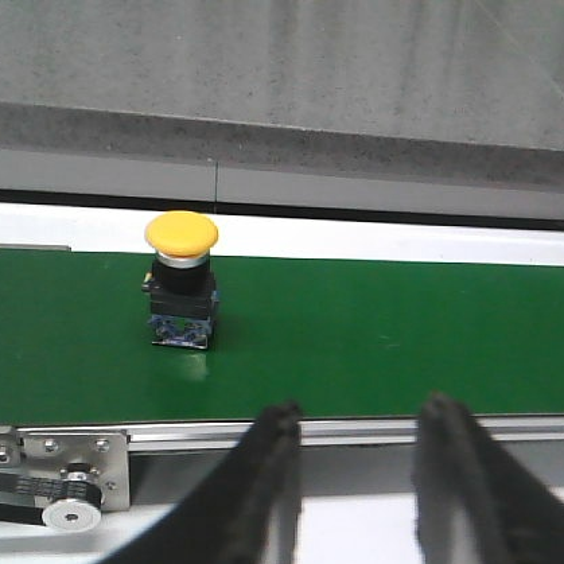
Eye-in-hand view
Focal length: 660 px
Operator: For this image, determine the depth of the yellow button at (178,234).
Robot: 35.6 cm
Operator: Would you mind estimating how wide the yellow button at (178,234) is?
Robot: 3.7 cm
